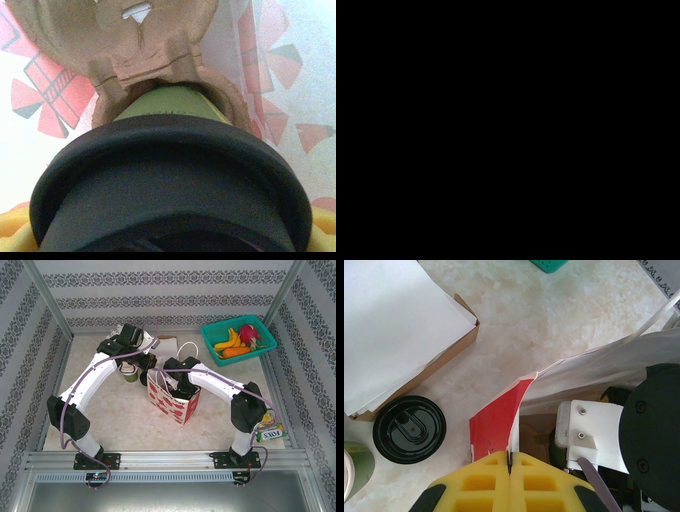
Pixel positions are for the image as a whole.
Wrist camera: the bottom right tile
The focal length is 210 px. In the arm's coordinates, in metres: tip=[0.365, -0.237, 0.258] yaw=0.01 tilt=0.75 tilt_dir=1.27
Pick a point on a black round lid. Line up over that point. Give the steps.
Black round lid: at (409, 429)
Spot straight below the gripper: (466, 446)
Offset right in the picture ≈ -0.080 m
Offset up in the picture ≈ 0.023 m
Picture right, in the arm's axes = (cos(yaw), sin(yaw)) = (cos(0.01), sin(0.01)) = (1.000, 0.010)
Picture up, in the arm's axes = (-sin(yaw), cos(yaw)) = (-0.010, 1.000)
Move = offset right × picture right + offset up × picture up = -0.080 × (1.000, 0.010) + 0.023 × (-0.010, 1.000) = (-0.080, 0.022) m
New position = tip + move = (0.365, -0.237) + (-0.080, 0.022) = (0.285, -0.215) m
Distance to move = √((-0.080)² + 0.022²) = 0.083 m
Lined up before the move (within 0.02 m)? 0.083 ≥ 0.02, so no
